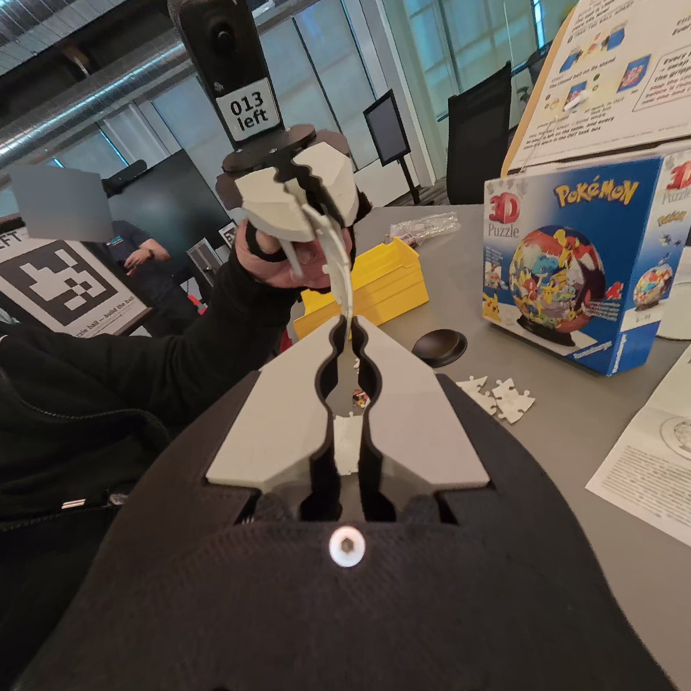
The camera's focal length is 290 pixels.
(1) Which of these is closer to the viewer: the black stand seen at (x=439, y=346) or the blue puzzle box seen at (x=571, y=261)?
Solution: The blue puzzle box is the nearer one.
(2) What depth does the camera see point (x=53, y=106) at?
Solution: I'd say 124.5 inches.
(3) Depth check: which is nearer the camera, the grey table seen at (x=564, y=431) or point (x=458, y=212)?
Solution: The grey table seen at (x=564, y=431) is the nearer one.
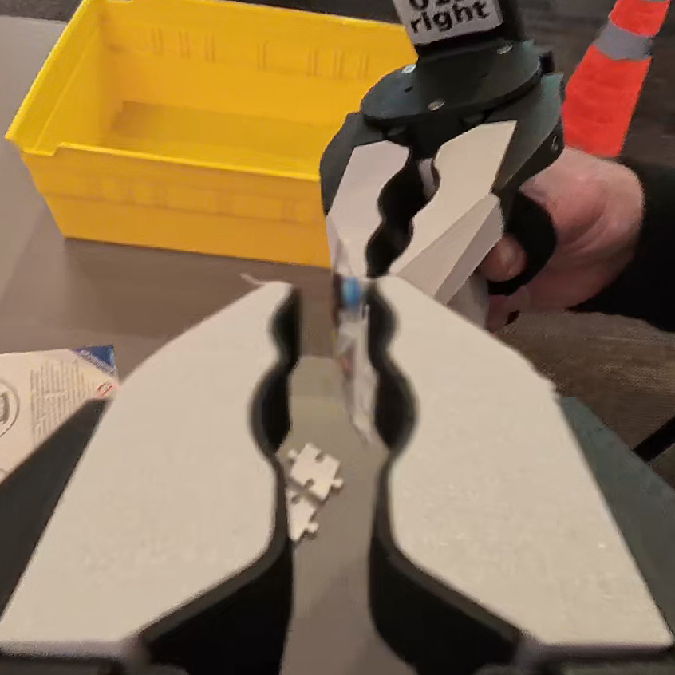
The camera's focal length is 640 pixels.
(4) Which of these is closer to the viewer: point (x=336, y=574) or point (x=418, y=558)?
Solution: Point (x=418, y=558) is the nearer one.
(5) What depth does the camera see point (x=670, y=102) at?
Solution: I'd say 83.4 inches.
(6) Depth check: which is nearer the camera, point (x=484, y=491) or point (x=421, y=156)?
Solution: Point (x=484, y=491) is the nearer one.
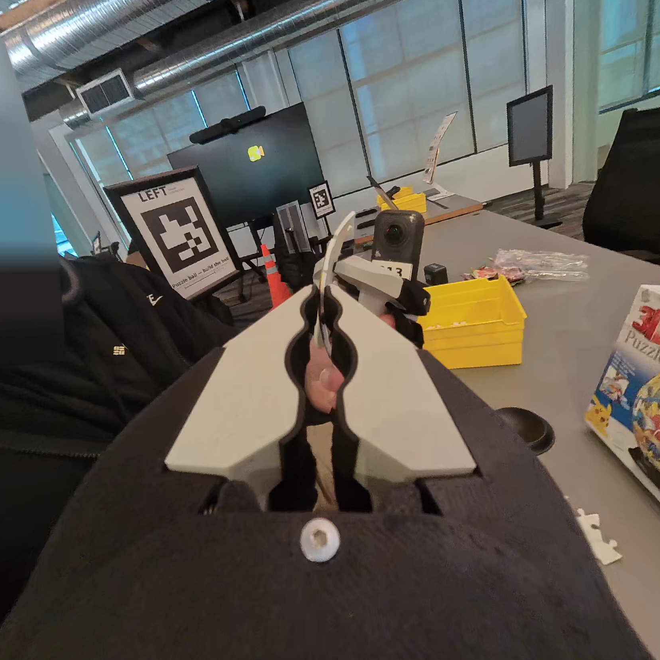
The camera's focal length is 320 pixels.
(7) Which of these is closer to the viewer: point (x=503, y=389) or the plastic bag seen at (x=538, y=263)?
Solution: Point (x=503, y=389) is the nearer one.
(8) What depth does the camera see the grey table seen at (x=583, y=350) at?
Solution: I'd say 23.4 inches.
(9) Depth check: which is nearer the camera, the puzzle box seen at (x=658, y=392) or point (x=343, y=361)?
Solution: Point (x=343, y=361) is the nearer one.
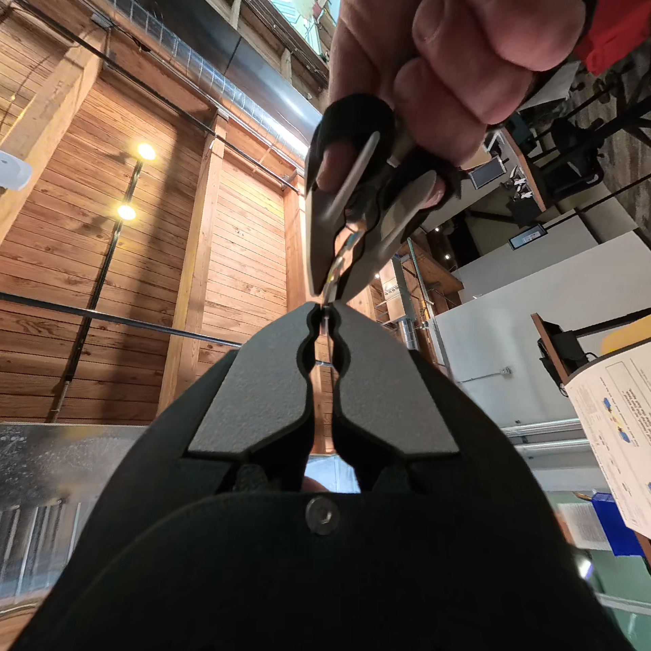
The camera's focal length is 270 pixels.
(10) Which of these is closer to the viewer: point (x=615, y=271) or the instruction sheet seen at (x=620, y=422)?
Solution: The instruction sheet seen at (x=620, y=422) is the nearer one.
(11) What depth does the camera see point (x=611, y=56) at?
Solution: I'd say 72.9 inches.
(12) Depth check: which is nearer the camera, point (x=339, y=92) or point (x=280, y=110)?
Solution: Point (x=339, y=92) is the nearer one.
